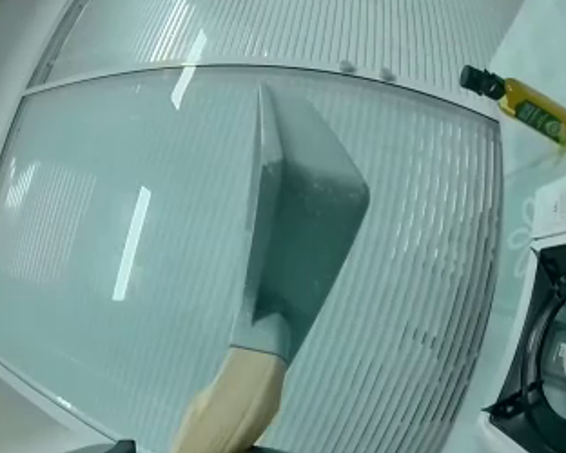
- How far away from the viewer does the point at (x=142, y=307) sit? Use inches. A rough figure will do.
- Its depth is about 22 inches.
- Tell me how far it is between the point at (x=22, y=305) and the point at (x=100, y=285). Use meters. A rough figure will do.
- My estimate is 0.35 meters.
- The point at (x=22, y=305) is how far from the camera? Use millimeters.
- About 574 millimeters from the camera.
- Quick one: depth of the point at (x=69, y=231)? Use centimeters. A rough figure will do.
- The camera is 62 centimeters from the point at (x=69, y=231).
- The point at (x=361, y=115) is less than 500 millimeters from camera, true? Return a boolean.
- false
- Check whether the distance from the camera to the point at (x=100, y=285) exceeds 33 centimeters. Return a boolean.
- true
